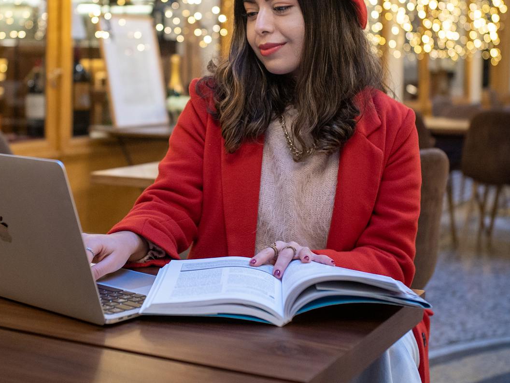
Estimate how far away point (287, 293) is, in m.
1.13
